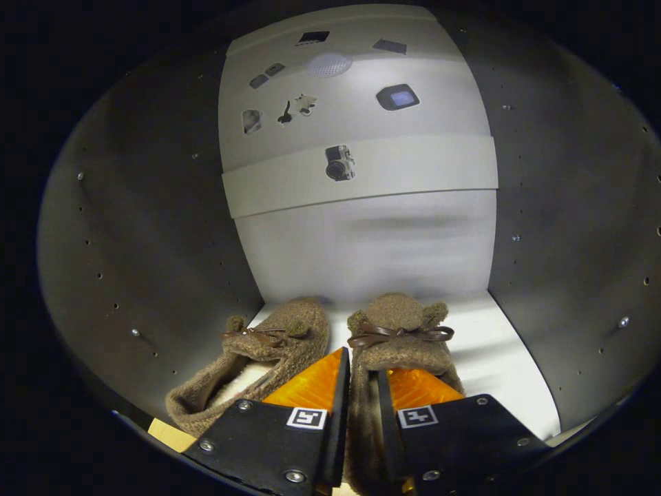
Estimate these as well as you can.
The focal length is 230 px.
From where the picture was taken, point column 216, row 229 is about 26.8 centimeters away.
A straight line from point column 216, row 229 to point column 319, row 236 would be 13.6 centimeters long.
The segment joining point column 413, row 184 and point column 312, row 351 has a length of 22.0 centimeters.
